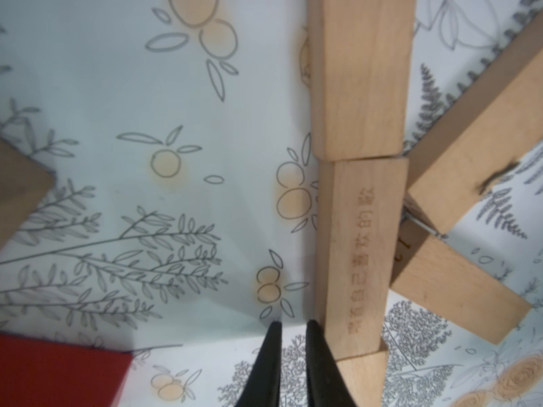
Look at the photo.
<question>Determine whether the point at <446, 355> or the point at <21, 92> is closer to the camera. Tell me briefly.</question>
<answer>Looks like the point at <21, 92>.</answer>
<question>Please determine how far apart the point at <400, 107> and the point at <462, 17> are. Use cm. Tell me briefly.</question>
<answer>approx 4.1 cm</answer>
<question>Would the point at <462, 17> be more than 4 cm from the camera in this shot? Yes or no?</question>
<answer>yes</answer>
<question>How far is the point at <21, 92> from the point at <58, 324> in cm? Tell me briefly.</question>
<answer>Best guess: 7.1 cm.</answer>
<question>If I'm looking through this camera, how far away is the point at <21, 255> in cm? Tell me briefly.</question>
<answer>Looks like 7.7 cm.</answer>
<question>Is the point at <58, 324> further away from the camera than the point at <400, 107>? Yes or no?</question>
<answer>yes</answer>
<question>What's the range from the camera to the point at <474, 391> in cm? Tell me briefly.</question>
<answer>Close to 13.5 cm.</answer>
